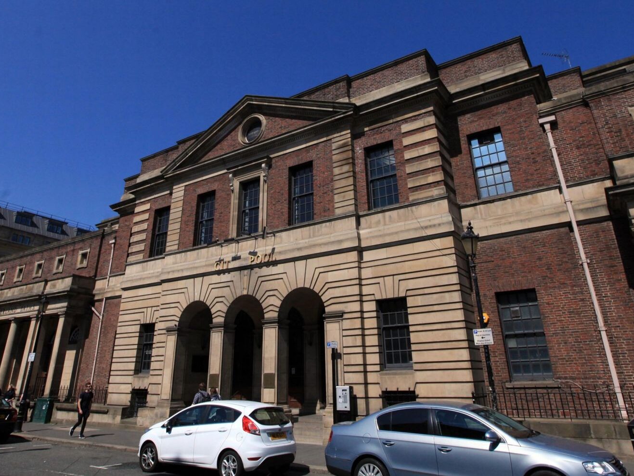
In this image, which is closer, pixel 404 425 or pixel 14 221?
pixel 404 425

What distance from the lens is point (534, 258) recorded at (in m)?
13.2

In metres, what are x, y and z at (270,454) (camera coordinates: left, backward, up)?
(0.92, -8.35, -4.33)

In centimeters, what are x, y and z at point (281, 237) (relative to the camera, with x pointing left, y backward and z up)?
(143, -1688, 4)

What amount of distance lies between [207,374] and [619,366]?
15.9m

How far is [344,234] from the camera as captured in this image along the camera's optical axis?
1519cm

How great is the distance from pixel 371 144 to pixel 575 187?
728 cm

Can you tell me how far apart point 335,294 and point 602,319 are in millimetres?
8181

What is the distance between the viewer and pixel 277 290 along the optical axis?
16214 millimetres

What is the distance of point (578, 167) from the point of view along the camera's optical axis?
13.4 m

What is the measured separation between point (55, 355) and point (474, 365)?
2380cm

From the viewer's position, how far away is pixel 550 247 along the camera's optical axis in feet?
42.8

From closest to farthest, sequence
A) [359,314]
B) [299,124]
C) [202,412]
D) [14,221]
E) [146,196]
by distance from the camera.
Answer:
[202,412], [359,314], [299,124], [146,196], [14,221]

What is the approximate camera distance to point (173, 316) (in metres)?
18.9

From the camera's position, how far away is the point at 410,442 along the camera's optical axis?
6931 mm

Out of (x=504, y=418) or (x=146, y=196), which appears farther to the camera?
(x=146, y=196)

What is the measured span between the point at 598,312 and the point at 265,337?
11037 millimetres

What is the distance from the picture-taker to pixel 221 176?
66.8 ft

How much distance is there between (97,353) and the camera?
2319 cm

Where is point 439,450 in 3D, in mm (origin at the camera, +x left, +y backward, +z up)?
(-1965, -6612, -3395)

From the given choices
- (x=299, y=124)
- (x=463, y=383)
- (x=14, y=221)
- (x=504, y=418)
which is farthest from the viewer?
(x=14, y=221)

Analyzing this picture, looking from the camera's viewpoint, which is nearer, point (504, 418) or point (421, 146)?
point (504, 418)

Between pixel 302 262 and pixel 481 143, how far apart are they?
810cm
